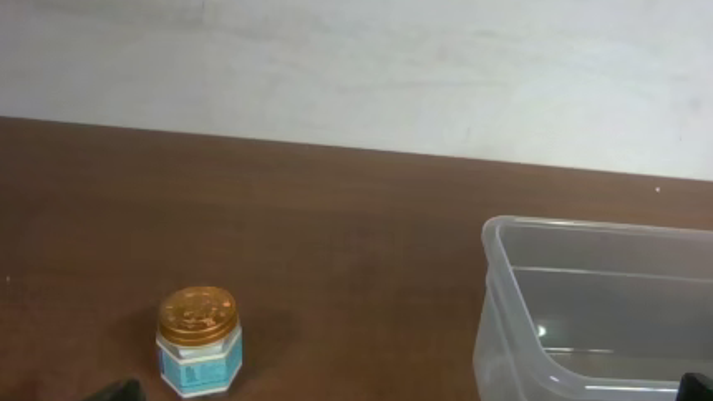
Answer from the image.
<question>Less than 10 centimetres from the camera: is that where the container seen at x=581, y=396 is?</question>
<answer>no</answer>
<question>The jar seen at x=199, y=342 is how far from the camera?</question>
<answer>It's 0.284 metres away.</answer>
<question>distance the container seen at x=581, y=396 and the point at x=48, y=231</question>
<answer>Somewhere around 0.403 metres.</answer>
